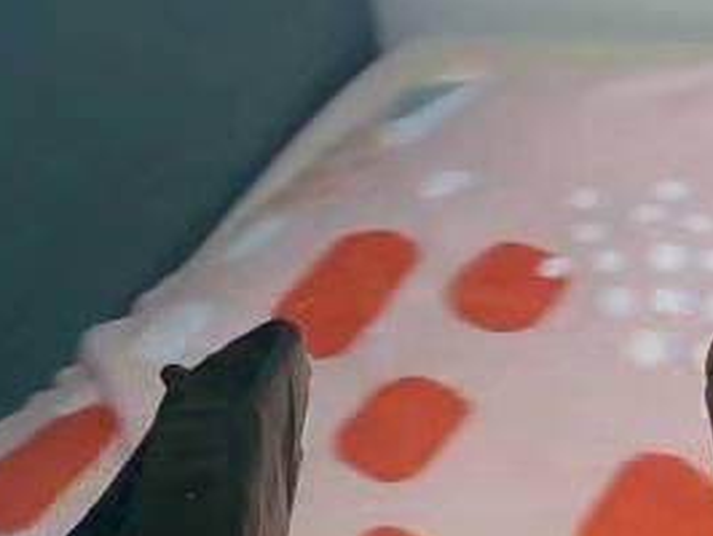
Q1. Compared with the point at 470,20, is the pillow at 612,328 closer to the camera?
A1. Yep.

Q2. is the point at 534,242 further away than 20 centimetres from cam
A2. Yep.

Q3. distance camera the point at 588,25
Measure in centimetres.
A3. 83.5 centimetres.

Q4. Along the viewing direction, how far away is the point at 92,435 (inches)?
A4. 15.6 inches.

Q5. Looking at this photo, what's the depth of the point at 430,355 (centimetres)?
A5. 38.2 centimetres.

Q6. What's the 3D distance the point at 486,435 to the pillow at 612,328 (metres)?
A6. 0.065 metres.

